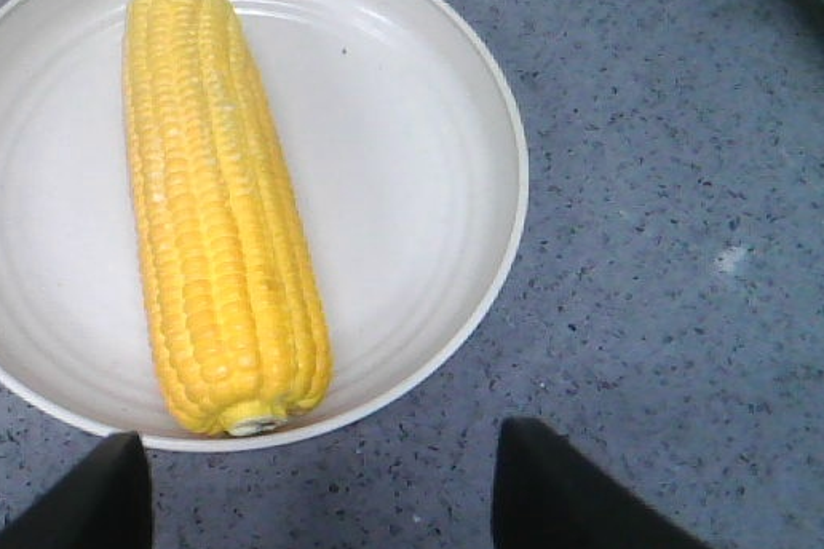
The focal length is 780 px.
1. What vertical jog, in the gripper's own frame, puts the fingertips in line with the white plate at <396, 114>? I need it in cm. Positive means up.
2.3
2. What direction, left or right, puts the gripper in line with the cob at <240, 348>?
left
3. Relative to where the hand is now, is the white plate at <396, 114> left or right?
right
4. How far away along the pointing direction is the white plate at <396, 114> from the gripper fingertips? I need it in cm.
18.5
